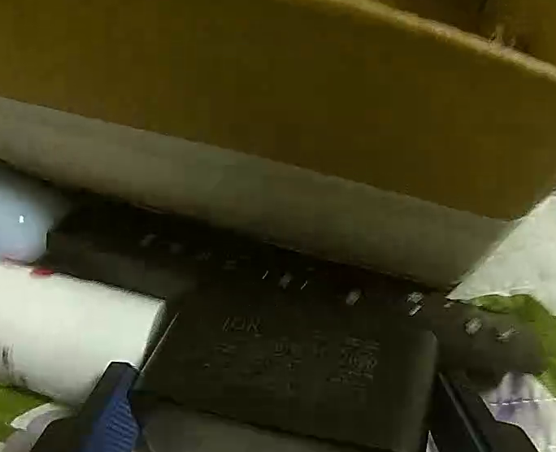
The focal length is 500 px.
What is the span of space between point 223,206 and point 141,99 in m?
0.040

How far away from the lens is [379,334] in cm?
11.2

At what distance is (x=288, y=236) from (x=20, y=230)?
3.24 inches

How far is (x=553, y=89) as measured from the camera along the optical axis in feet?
0.239

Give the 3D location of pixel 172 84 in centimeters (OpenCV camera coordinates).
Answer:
(-2.2, -3.0, 10.0)

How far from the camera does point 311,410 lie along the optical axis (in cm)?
9.7

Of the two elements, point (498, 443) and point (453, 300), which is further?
point (453, 300)

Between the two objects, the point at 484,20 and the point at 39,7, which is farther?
the point at 484,20

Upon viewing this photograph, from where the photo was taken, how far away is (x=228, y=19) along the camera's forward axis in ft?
0.274

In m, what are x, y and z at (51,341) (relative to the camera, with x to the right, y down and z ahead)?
(-0.059, 0.029, 0.118)

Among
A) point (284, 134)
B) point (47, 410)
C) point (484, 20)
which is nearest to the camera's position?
point (284, 134)

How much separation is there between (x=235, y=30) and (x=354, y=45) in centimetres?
2.1

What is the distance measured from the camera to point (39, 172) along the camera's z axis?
15.0cm

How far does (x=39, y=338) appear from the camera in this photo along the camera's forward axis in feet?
0.388

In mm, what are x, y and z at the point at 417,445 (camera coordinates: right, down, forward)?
(28, 44, 91)

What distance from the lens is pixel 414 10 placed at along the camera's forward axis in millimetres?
233

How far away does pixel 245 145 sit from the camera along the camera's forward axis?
0.111m

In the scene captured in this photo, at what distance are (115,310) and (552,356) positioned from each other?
124mm

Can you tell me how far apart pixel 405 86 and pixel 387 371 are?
5.9 centimetres

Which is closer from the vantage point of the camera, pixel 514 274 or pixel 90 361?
pixel 90 361

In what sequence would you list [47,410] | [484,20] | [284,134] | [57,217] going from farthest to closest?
[484,20] → [57,217] → [47,410] → [284,134]

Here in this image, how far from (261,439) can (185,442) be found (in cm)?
2.1

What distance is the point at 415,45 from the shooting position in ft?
0.251
